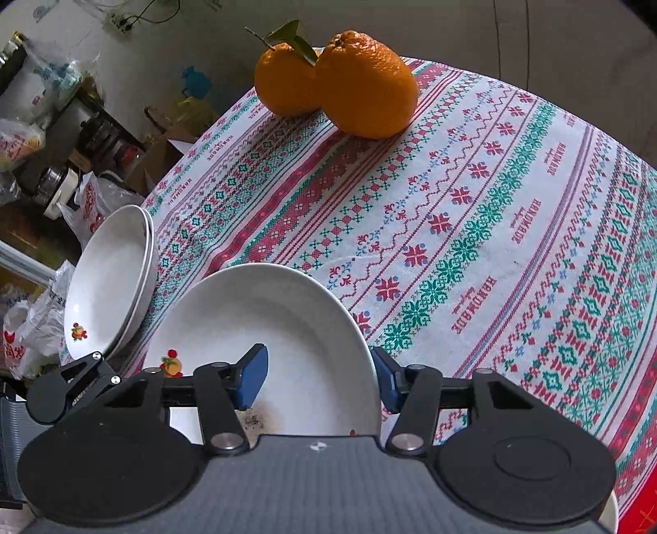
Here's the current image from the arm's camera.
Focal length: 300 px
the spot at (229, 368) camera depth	10.4cm.
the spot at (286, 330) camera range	17.1cm.
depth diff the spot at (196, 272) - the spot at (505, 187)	7.9cm.
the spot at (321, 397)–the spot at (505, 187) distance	18.4cm.
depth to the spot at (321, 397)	14.9cm.
